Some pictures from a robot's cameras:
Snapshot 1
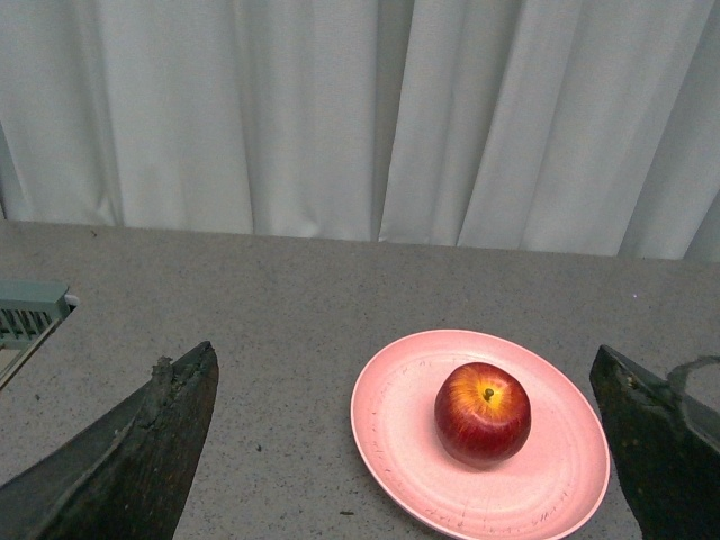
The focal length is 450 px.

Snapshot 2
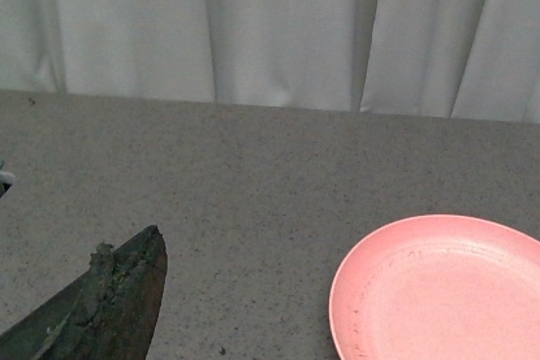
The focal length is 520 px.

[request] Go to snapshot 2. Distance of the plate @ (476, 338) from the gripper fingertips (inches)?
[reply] 13.6 inches
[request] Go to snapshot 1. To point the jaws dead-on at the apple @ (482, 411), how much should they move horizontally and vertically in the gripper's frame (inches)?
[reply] 3.4 inches to the right and 7.8 inches down
